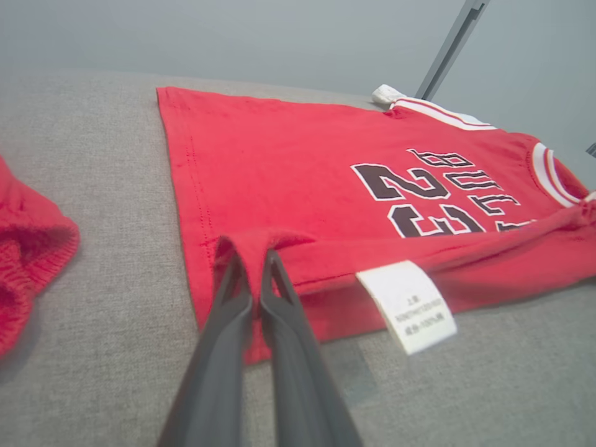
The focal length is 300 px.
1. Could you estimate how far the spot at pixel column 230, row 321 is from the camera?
2.7 in
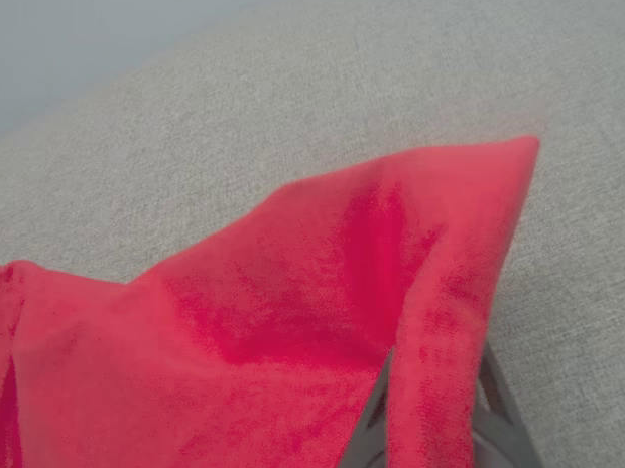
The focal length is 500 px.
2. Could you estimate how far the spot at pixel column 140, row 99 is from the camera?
15.0 in
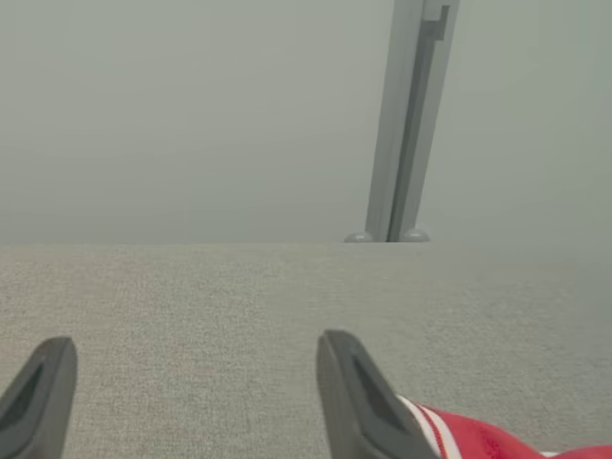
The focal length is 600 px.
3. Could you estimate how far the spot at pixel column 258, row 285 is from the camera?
15.8 in
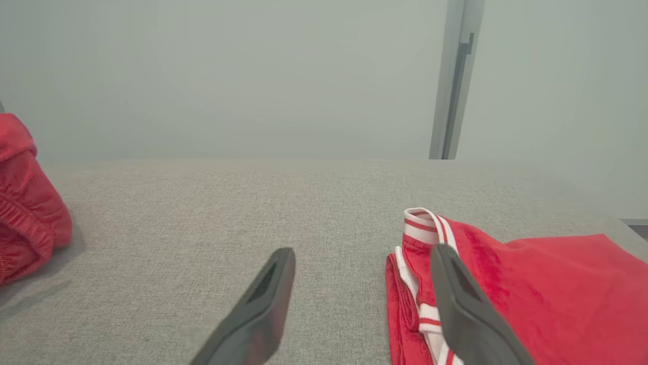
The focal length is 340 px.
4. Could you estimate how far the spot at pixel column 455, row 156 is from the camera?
31.2 in
